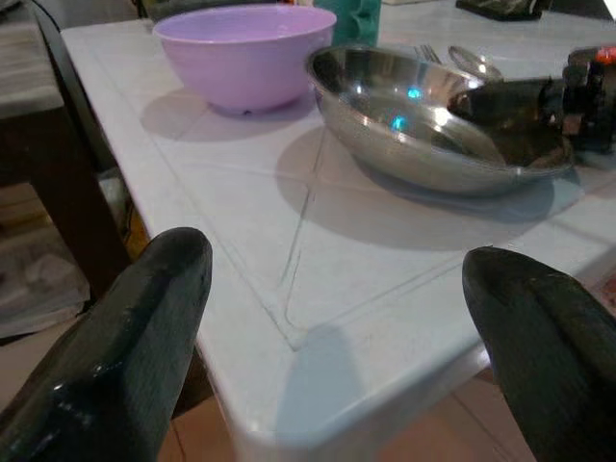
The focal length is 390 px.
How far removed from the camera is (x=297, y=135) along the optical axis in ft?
0.998

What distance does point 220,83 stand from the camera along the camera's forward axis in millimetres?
293

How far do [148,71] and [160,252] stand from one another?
423 mm

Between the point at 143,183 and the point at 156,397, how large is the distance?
0.213 meters

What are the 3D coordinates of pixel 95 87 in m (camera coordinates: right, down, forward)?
(-0.222, -0.149, 0.400)

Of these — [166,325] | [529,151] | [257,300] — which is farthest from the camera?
[529,151]

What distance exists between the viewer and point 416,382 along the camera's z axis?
14.7 centimetres

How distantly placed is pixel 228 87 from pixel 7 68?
32.6 centimetres

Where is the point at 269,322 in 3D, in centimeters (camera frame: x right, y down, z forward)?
(-1.8, 3.9, 16.6)

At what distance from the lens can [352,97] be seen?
293 mm

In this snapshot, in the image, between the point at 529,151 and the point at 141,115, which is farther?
the point at 141,115

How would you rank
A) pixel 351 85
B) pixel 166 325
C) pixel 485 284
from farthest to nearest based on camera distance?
1. pixel 351 85
2. pixel 485 284
3. pixel 166 325

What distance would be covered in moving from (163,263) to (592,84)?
26.7 centimetres

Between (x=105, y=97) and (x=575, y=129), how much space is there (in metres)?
0.392

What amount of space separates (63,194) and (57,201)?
0.013 meters

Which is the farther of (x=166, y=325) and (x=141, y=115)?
(x=141, y=115)

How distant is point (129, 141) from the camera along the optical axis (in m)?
0.300

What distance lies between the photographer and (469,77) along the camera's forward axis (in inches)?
11.38

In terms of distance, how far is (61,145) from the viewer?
0.424 m

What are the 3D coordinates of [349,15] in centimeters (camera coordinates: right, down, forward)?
(3.7, -20.1, 36.3)

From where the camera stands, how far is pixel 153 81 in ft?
1.330

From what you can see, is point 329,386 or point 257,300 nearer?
point 329,386

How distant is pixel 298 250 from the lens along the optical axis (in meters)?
0.202
